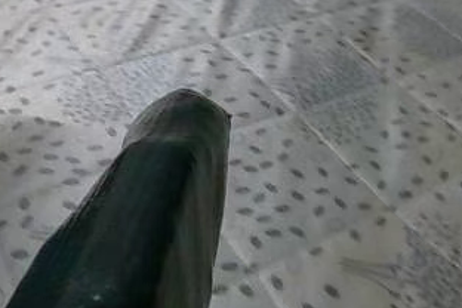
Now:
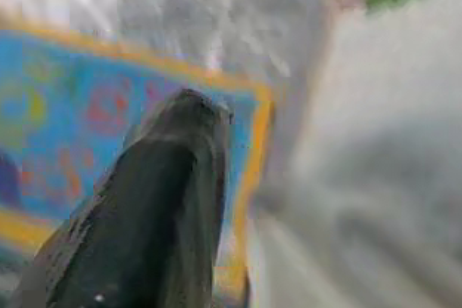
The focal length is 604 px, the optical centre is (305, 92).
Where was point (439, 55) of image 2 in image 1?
out of view
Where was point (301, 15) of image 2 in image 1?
out of view
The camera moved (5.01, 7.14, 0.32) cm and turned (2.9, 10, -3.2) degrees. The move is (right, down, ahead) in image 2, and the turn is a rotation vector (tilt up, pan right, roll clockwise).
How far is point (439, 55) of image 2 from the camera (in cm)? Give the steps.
In image 1: out of view, so can't triangulate
Depth by eye: about 26.3 cm
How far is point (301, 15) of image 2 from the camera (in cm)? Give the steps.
In image 1: out of view, so can't triangulate
Depth by eye: about 52.4 cm
